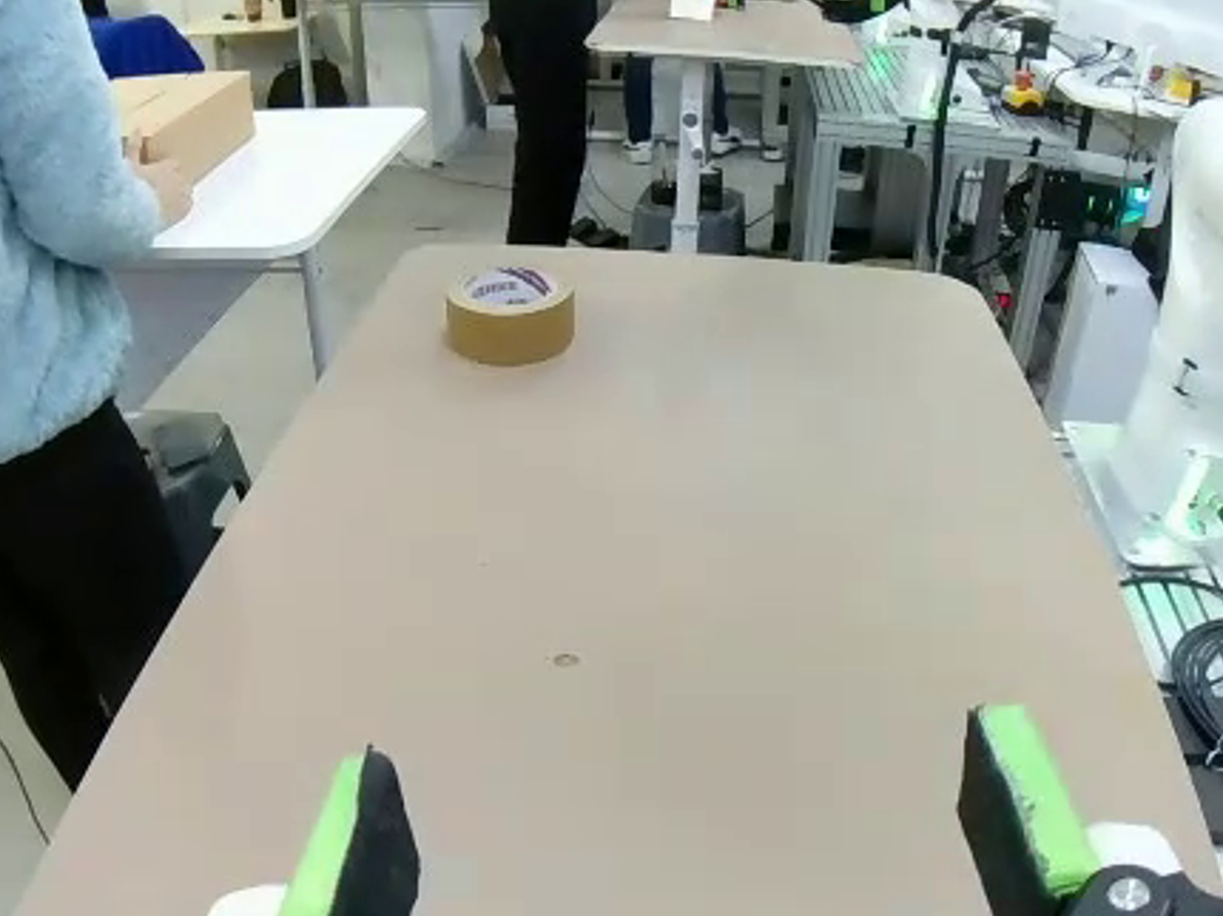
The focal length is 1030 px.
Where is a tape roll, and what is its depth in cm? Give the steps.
Pixel: (510, 311)
Endpoints: (445, 315), (573, 315)
Span in pixels = 573 - 445 = 128 px
Physical span: about 10.8 cm
Distance = focal length * physical span / span in pixels = 1030 * 10.8 / 128 = 86.9 cm
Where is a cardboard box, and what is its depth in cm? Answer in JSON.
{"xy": [180, 118], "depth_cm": 121.5}
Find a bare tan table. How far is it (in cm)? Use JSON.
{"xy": [669, 558], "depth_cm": 64.2}
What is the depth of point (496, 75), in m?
4.164
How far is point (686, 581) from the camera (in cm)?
62.5
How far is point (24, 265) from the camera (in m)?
0.721
